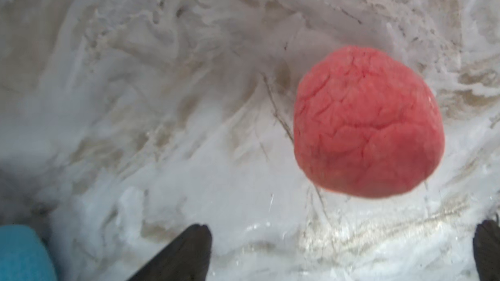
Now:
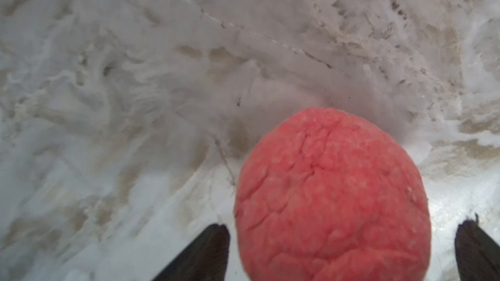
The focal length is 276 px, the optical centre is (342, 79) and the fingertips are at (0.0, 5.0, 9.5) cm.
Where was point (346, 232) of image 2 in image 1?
[392, 110]
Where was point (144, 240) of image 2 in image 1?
[195, 162]
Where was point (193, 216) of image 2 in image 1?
[239, 142]
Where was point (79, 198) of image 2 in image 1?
[143, 121]
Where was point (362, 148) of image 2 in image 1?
[396, 67]
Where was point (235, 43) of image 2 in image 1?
out of view
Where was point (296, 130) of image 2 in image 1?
[345, 55]
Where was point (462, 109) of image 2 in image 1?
[461, 64]
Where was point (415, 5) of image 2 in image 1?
out of view
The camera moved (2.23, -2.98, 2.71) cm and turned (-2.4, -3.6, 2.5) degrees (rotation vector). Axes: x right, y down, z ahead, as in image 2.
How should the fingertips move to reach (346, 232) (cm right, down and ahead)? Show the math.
Match in image 1: (392, 110)
Lens distortion: small
Without the rotation = (392, 110) rotated by (2.4, 3.6, -2.5) degrees = (411, 96)
Shift in y = 96 − 232 = -136 px
Pixels from centre = 96 − 79 = 17 px
Depth = (focal length × move down − pixels from centre × move ahead) ÷ shift = (276 × (-2.98) − 17 × 2.71) ÷ (-136) = (-822.48 − 46.07) ÷ (-136) = -868.55 ÷ (-136) = 6.4 cm
Right of the camera ≈ 0.1 cm
Down from the camera ≈ 3.3 cm
Offset = (right, down, depth) − fingertips = (0.1, 3.3, 6.4) − (0.0, 5.0, 9.5) = (0.1, -1.7, -3.1) cm
Would closing now pinch that exact spot? no
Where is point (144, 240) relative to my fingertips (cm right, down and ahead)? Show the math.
Match in image 1: (195, 162)
Lens distortion: small
Without the rotation = (195, 162) rotated by (2.4, 3.6, -2.5) degrees = (221, 153)
Shift in y = 153 − 240 = -87 px
Pixels from centre = 153 − 79 = 74 px
Depth = (focal length × move down − pixels from centre × move ahead) ÷ shift = (276 × (-2.98) − 74 × 2.71) ÷ (-87) = (-822.48 − 200.54) ÷ (-87) = -1023.02 ÷ (-87) = 11.8 cm
Right of the camera ≈ -8.5 cm
Down from the camera ≈ 6.5 cm
Offset = (right, down, depth) − fingertips = (-8.5, 6.5, 11.8) − (0.0, 5.0, 9.5) = (-8.5, 1.5, 2.3) cm
Would closing now pinch that exact spot? no
